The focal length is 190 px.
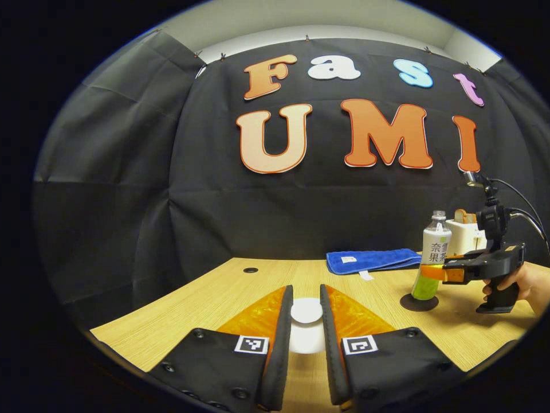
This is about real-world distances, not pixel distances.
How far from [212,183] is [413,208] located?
31.30 inches

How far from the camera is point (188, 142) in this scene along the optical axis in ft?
2.274

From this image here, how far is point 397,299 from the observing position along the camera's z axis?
0.311 metres

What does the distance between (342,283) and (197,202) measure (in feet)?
2.091

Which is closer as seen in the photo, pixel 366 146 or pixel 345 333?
pixel 345 333

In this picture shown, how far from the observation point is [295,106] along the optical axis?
62.3 cm

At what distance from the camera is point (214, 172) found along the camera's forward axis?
0.726 meters

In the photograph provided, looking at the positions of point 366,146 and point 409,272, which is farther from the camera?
point 366,146

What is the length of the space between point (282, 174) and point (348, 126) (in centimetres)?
32.7

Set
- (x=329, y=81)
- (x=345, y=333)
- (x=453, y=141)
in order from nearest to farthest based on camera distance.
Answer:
(x=345, y=333) < (x=453, y=141) < (x=329, y=81)

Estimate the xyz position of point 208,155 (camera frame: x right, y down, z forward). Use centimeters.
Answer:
(-28.9, -24.1, 71.9)

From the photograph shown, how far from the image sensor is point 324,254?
0.680m

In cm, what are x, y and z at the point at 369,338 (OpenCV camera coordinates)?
(4.1, 7.1, 5.6)

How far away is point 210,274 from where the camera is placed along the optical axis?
56.9 cm

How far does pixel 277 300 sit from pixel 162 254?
27.51 inches

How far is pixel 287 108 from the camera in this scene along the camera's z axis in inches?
24.92

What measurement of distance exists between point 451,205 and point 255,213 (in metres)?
0.771

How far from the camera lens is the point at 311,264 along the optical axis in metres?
0.655

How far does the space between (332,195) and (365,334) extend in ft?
1.997

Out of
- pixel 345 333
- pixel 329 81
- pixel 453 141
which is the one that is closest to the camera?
pixel 345 333

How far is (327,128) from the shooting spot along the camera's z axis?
61.1 centimetres

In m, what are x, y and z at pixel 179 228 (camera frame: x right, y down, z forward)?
(-0.411, 0.099, 0.705)
